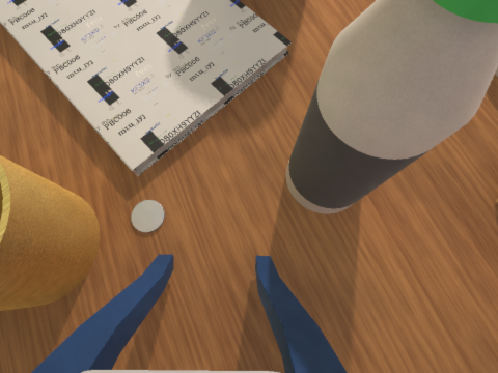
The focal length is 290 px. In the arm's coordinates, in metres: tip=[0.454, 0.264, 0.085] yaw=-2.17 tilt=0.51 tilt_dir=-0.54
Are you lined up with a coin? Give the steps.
Coin: at (147, 216)
Where the gripper would land: (215, 263)
Offset right in the picture ≈ -0.046 m
Offset up in the picture ≈ 0.029 m
Picture right, in the arm's axes = (cos(yaw), sin(yaw)) = (cos(-2.17), sin(-2.17)) = (-0.564, -0.826)
Picture up, in the arm's axes = (-sin(yaw), cos(yaw)) = (0.826, -0.564)
Move = offset right × picture right + offset up × picture up = -0.046 × (-0.564, -0.826) + 0.029 × (0.826, -0.564) = (0.050, 0.022) m
Goal = tip + move = (0.454, 0.264) + (0.050, 0.022) = (0.504, 0.286) m
Distance to move = √(0.050² + 0.022²) = 0.055 m
Lined up (within 0.02 m)? 0.055 ≥ 0.02, so no
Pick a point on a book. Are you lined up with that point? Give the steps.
Book: at (144, 62)
Where the gripper would land: (215, 263)
Offset right in the picture ≈ -0.058 m
Offset up in the picture ≈ 0.141 m
Picture right, in the arm's axes = (cos(yaw), sin(yaw)) = (cos(-2.17), sin(-2.17)) = (-0.564, -0.826)
Picture up, in the arm's axes = (-sin(yaw), cos(yaw)) = (0.826, -0.564)
Move = offset right × picture right + offset up × picture up = -0.058 × (-0.564, -0.826) + 0.141 × (0.826, -0.564) = (0.149, -0.032) m
Goal = tip + move = (0.454, 0.264) + (0.149, -0.032) = (0.603, 0.232) m
Distance to move = √(0.149² + (-0.032)²) = 0.152 m
Lined up (within 0.02 m)? 0.152 ≥ 0.02, so no
